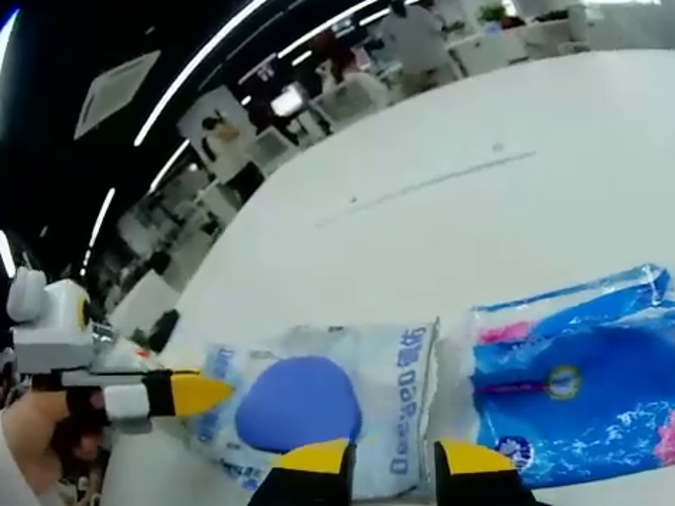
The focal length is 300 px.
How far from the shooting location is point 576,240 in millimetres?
160

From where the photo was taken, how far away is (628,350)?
3.19 inches

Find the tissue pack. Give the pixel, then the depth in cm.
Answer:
[323,406], 17.4 cm

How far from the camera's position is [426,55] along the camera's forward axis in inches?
81.25

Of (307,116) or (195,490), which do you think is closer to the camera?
(195,490)

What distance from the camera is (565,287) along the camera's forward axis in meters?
0.143

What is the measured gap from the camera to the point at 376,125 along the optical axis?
72.7 centimetres

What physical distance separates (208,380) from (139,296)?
6.136 feet

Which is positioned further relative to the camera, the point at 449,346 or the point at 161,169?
the point at 161,169

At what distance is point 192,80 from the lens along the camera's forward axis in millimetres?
4158

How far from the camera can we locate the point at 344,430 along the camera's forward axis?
0.499ft

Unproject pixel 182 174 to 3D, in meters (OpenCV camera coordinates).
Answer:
(-2.671, -1.410, 4.602)

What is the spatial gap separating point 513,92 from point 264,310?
554 millimetres

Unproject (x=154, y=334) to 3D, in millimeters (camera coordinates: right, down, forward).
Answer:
(-373, 143, 510)

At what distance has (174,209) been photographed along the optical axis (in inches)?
184.44

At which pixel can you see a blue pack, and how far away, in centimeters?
(595, 384), 8.9 centimeters

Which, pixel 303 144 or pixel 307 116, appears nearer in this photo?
pixel 303 144

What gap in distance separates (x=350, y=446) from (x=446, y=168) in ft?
1.074

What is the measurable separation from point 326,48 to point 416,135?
2854 mm
